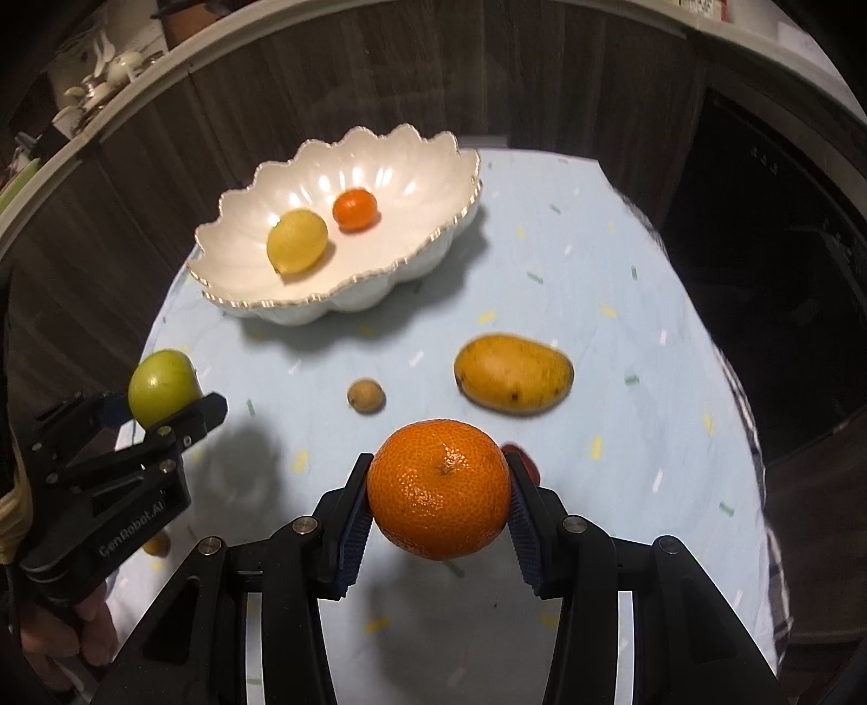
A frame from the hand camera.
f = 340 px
the mango measured length	7.3 centimetres
measured distance the small brown longan seen at x=366, y=396 to the green fruit seen at x=161, y=386	12.4 centimetres
closest between the small brown longan and the green fruit	The green fruit
true width of the small brown longan	2.5 centimetres
required jaw opening for the mango	4.8 centimetres
